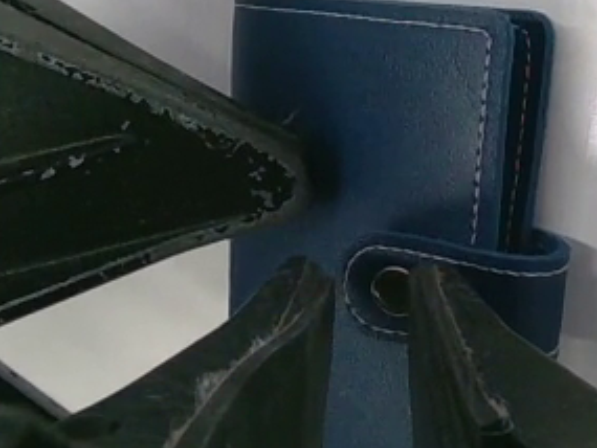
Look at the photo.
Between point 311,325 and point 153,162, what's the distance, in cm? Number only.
5.8

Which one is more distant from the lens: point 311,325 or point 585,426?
point 311,325

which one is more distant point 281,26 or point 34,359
point 34,359

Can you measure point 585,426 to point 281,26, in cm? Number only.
12.1

